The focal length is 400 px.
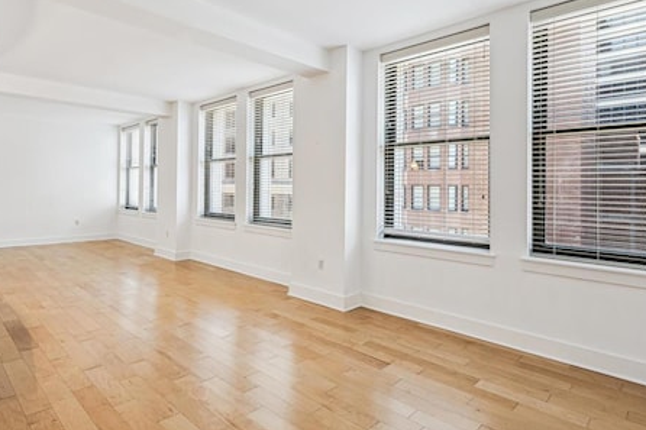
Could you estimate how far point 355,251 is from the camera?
14.0 ft

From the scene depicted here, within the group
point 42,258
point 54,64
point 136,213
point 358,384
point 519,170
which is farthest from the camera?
point 136,213

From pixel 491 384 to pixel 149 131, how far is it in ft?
25.0

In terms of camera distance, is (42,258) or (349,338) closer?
(349,338)

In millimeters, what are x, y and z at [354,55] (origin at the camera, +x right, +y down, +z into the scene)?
(318, -1687, 4083)

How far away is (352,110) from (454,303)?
211 centimetres

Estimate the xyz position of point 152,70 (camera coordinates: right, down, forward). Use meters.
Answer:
(-2.14, -1.82, 4.74)

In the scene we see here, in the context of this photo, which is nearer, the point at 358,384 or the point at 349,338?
the point at 358,384

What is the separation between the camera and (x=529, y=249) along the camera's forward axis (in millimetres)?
3218

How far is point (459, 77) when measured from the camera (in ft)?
11.7

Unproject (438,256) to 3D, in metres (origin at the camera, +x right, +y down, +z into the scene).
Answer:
(1.04, 0.37, 3.71)

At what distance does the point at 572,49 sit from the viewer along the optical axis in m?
2.96

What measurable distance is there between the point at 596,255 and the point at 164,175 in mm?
6323

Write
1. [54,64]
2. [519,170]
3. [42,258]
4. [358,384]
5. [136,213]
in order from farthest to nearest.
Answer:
[136,213] → [42,258] → [54,64] → [519,170] → [358,384]

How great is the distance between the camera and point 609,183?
288cm

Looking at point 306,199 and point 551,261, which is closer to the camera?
point 551,261

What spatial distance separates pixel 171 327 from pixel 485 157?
10.3ft

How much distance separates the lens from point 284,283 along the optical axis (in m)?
5.20

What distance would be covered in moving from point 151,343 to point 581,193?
348 centimetres

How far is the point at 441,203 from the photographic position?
3798mm

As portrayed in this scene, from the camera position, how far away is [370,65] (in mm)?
4126

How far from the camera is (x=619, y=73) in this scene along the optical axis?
2.79m

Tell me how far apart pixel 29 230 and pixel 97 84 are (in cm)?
425
